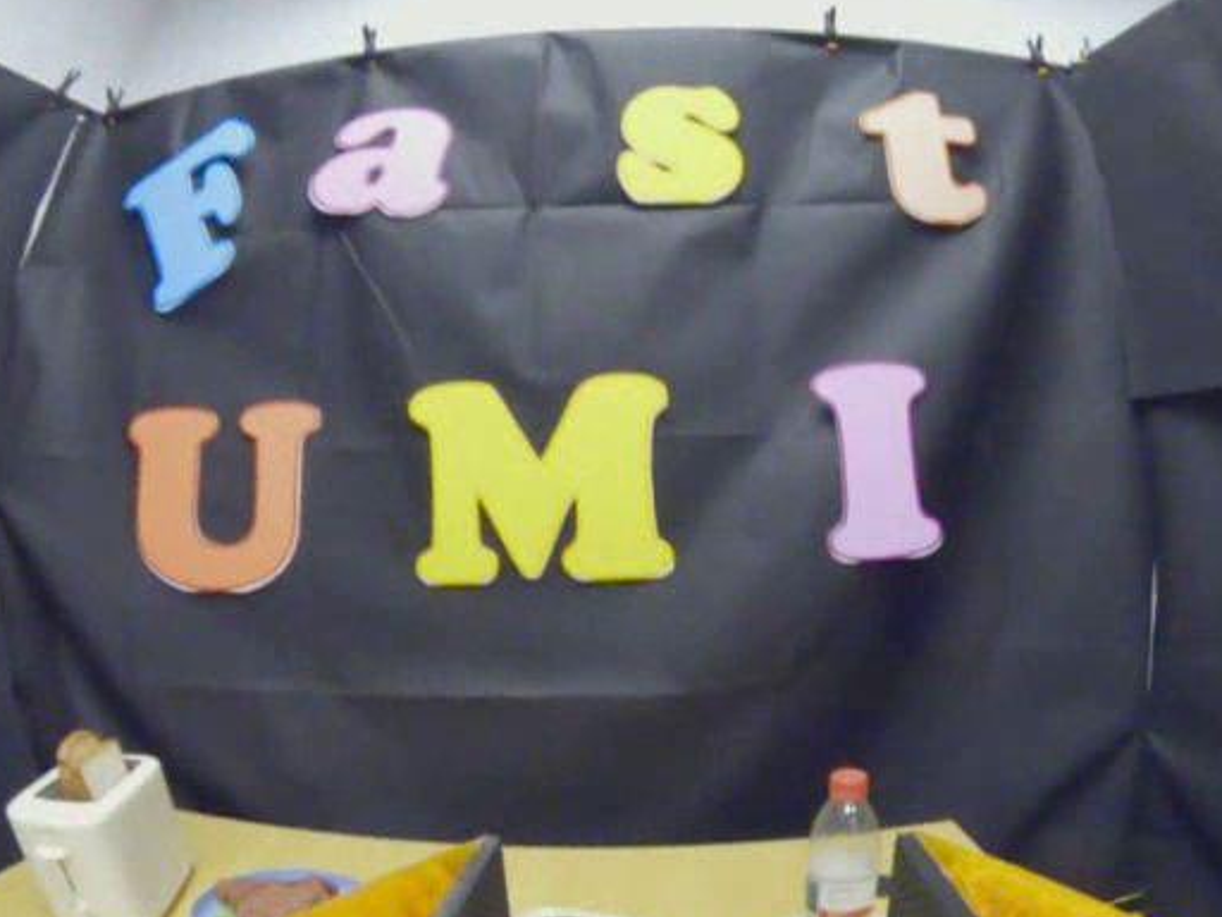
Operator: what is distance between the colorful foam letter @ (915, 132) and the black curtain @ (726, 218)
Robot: approx. 402 millimetres
